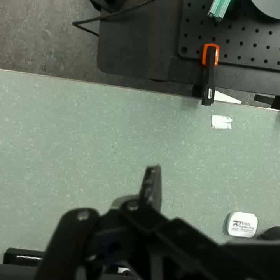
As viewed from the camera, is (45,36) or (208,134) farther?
(45,36)

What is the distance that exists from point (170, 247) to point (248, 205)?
1.794 ft

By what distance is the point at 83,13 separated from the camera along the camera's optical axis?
139.4cm

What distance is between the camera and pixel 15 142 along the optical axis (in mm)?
580

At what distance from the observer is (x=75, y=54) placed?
1428mm

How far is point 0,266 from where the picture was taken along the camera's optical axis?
575 mm

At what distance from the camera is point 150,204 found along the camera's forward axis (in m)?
0.122

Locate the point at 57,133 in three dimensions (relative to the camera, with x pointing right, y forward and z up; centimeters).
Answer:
(-15.5, 57.3, 1.2)

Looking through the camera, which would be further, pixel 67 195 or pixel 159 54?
pixel 67 195

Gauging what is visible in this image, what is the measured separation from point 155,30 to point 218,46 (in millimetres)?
121

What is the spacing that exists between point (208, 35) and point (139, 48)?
130 mm

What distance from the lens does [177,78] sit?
0.543m

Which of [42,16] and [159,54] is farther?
[42,16]

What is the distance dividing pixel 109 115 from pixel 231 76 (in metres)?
0.247

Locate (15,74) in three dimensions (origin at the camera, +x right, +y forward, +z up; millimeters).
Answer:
(-224, 558, 120)

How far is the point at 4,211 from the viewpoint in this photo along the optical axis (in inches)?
23.83

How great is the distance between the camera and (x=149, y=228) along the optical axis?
0.099m
